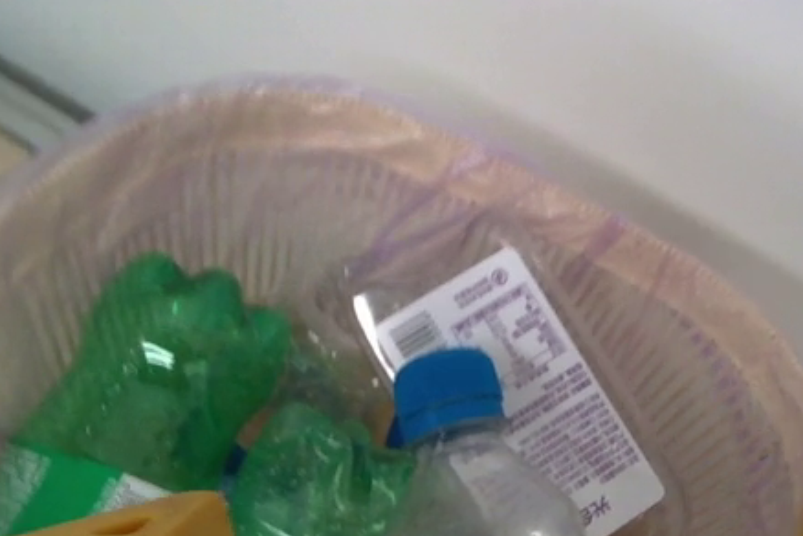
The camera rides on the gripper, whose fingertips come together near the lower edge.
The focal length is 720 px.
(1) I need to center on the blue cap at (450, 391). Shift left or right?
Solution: Left, no doubt.
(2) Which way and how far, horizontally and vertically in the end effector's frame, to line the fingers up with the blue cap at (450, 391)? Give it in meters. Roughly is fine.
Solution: Shift 0.02 meters left and 0.05 meters down.
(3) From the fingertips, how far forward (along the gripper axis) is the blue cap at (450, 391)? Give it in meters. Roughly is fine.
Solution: 0.10 meters more.
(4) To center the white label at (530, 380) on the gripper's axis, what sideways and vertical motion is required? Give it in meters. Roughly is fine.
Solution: Go 0.01 meters right and 0.06 meters down.
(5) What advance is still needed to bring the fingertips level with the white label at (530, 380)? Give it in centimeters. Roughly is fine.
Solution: I'd say 12 centimeters.
